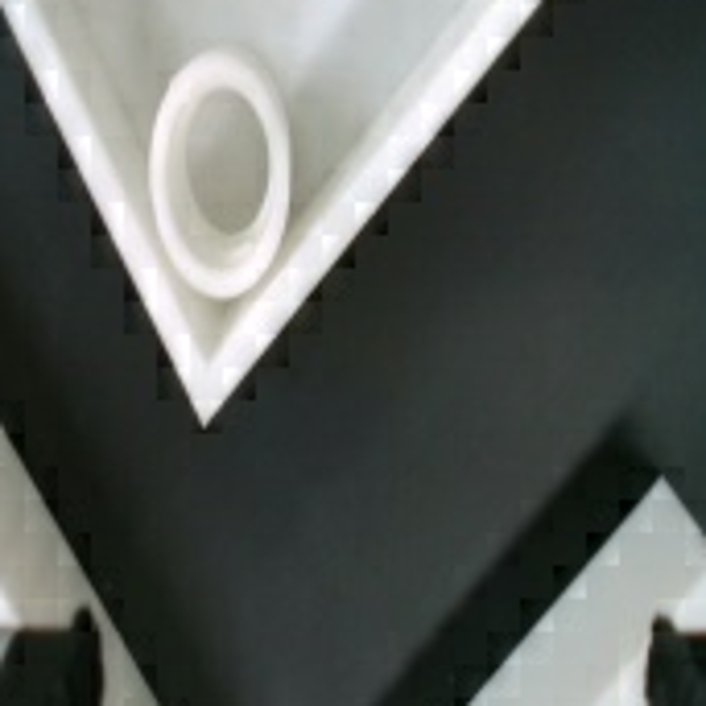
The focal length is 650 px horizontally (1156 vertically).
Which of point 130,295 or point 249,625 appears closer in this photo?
point 130,295

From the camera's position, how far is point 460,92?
0.150 m

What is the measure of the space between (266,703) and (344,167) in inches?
3.94

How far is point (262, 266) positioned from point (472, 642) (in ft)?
0.343

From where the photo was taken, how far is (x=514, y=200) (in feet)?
0.613

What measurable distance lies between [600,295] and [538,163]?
0.030 meters

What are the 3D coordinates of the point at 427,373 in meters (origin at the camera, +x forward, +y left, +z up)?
(0.194, -0.022, -0.003)

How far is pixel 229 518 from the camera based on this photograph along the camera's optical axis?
0.643 feet

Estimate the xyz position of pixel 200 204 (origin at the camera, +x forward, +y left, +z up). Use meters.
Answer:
(0.175, 0.042, 0.023)

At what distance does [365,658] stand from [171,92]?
11.7 cm

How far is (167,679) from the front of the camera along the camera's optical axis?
20.4 centimetres

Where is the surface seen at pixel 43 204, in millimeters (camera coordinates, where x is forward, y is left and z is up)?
(176, 85, 23)

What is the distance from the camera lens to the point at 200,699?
0.675ft

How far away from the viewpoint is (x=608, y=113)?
0.185 meters

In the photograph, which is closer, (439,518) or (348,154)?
(348,154)

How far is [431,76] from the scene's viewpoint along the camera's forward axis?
0.506ft

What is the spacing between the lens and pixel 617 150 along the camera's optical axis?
187 millimetres

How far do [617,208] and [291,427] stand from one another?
3.97 inches

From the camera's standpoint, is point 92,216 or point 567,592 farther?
point 567,592

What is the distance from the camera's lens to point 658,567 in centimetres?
19.0

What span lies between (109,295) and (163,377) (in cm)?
2.0
